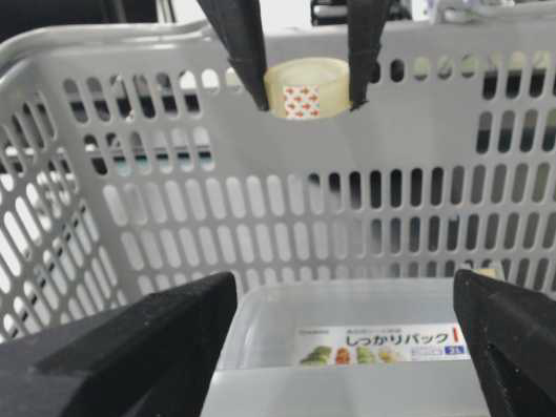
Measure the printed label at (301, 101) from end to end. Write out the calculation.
Real span ≈ 1.1 cm
Opposite edges: (301, 86), (301, 119)
Span in pixels = 119 - 86 = 33 px
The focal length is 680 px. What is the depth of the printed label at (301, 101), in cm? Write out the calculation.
Distance = focal length · real span / span in pixels = 680 · 1.1 / 33 = 22.7 cm
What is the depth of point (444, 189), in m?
0.404
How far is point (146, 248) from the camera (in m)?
0.422
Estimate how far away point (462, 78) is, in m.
0.358
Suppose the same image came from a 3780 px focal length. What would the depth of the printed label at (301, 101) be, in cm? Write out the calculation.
Distance = focal length · real span / span in pixels = 3780 · 1.1 / 33 = 126.0 cm
